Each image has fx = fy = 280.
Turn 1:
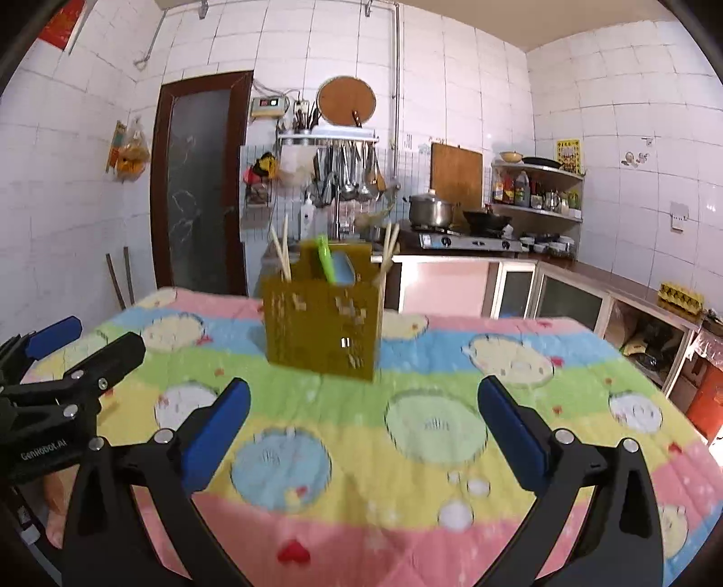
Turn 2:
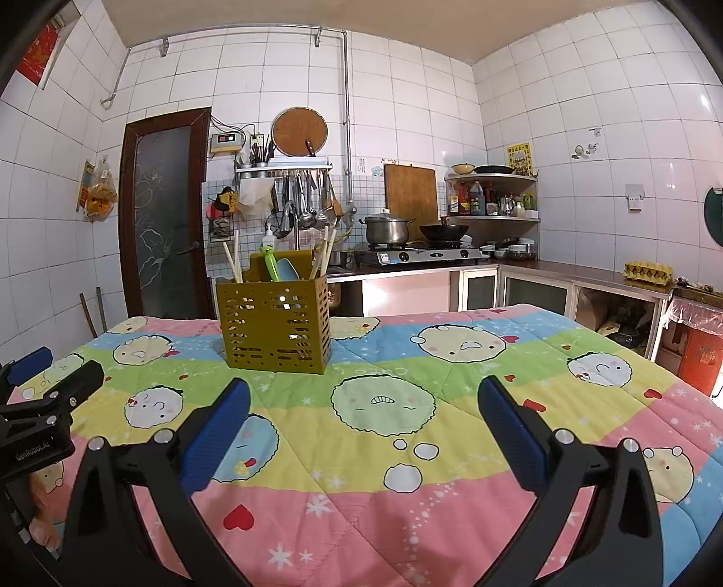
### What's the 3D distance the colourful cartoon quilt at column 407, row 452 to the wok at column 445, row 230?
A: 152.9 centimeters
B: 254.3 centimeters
A: 152.9 centimeters

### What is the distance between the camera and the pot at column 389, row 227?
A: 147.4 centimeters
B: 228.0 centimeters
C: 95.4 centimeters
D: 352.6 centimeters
A: 147.4 centimeters

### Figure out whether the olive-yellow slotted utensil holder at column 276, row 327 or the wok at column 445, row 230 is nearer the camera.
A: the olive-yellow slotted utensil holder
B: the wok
A: the olive-yellow slotted utensil holder

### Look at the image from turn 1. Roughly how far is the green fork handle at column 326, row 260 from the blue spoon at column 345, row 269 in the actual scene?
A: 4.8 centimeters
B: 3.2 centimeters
B: 3.2 centimeters

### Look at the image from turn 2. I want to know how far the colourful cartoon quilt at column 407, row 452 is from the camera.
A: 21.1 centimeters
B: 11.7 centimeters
A: 21.1 centimeters

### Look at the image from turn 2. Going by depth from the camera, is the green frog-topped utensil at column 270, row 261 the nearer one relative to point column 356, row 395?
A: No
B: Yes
A: No

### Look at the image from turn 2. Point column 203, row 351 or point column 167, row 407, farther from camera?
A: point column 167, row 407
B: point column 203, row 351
B: point column 203, row 351

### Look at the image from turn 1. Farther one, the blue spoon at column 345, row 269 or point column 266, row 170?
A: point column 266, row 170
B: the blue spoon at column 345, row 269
A: point column 266, row 170

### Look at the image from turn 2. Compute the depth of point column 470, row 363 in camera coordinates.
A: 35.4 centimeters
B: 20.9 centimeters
A: 35.4 centimeters

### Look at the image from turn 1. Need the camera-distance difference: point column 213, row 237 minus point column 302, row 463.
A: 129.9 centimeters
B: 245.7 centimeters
A: 129.9 centimeters

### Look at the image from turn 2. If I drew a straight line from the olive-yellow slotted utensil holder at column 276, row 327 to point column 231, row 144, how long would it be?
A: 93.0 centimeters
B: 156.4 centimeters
B: 156.4 centimeters

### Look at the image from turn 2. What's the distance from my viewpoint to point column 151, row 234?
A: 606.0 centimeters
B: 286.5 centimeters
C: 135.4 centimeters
C: 135.4 centimeters

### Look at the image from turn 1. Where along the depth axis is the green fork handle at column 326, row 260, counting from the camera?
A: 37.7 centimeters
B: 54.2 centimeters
A: 37.7 centimeters

